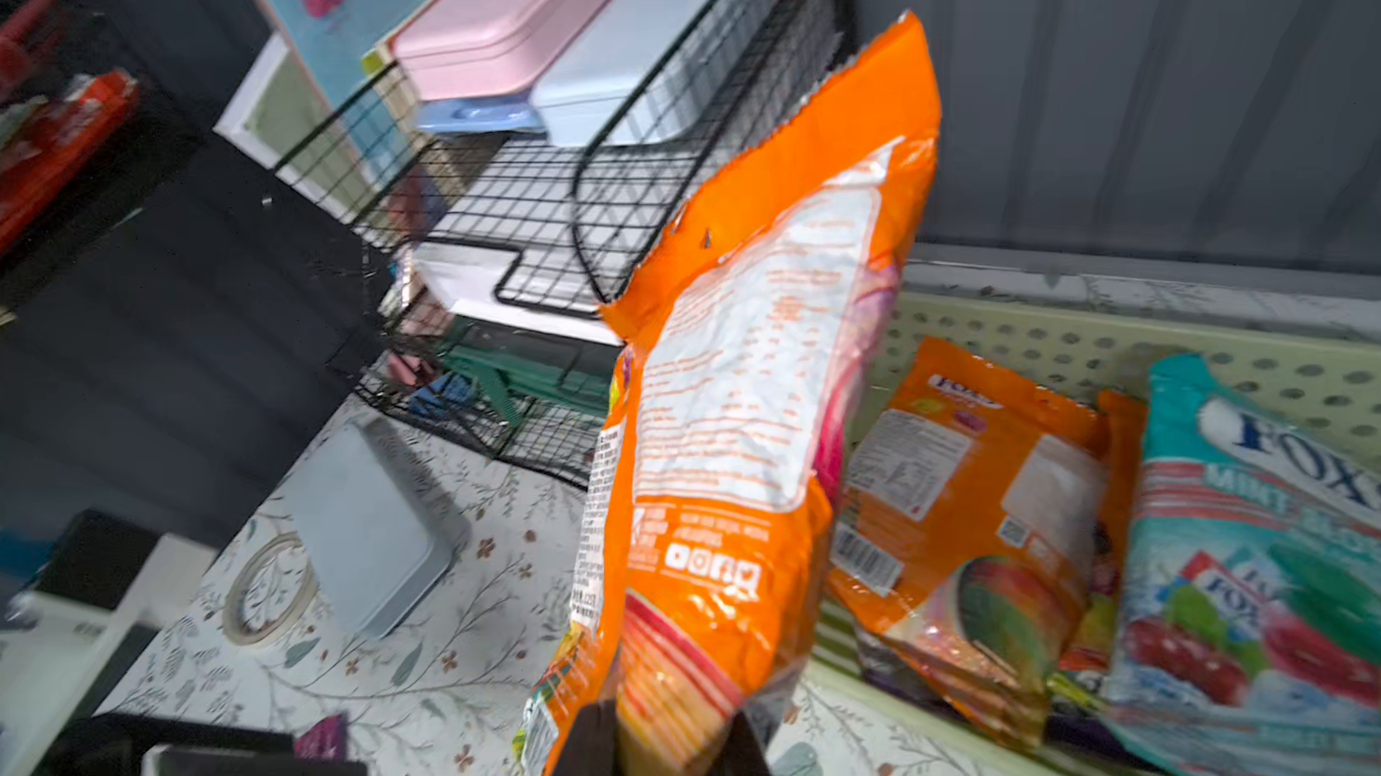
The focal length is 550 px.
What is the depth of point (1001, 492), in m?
0.28
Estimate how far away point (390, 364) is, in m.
0.56
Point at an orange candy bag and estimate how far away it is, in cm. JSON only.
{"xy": [973, 484], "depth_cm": 28.3}
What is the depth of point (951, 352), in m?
0.34
